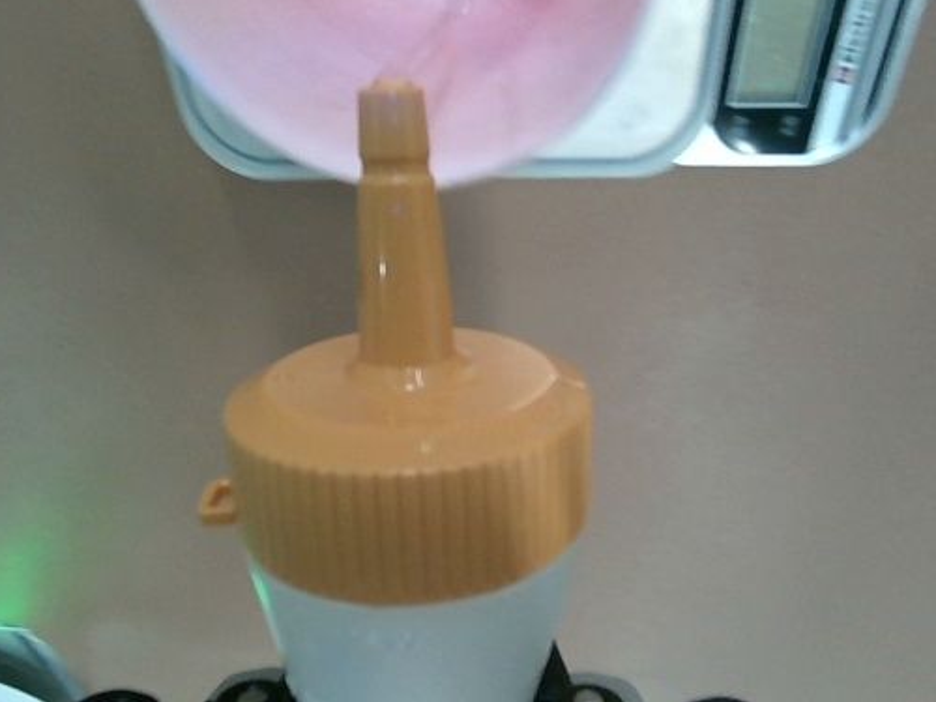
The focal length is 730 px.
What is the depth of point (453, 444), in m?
0.086
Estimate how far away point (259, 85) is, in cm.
11.4
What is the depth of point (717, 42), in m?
0.192
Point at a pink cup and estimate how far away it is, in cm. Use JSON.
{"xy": [510, 19], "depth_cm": 15.5}
